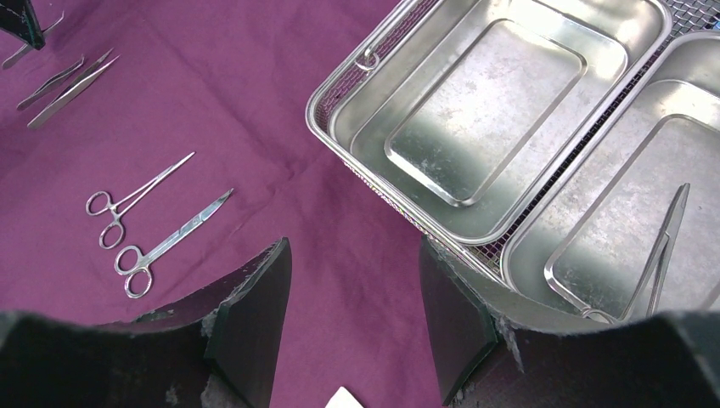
Which side of the fingers is the tray seen at (x=576, y=252) on, and how far over? Use centimeters. Format: JSON Positive means right. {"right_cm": 16.3}
Would a 10cm advance of the TCP along its approach vector fall short of the tray seen at (x=576, y=252)? Format: JSON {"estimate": false}
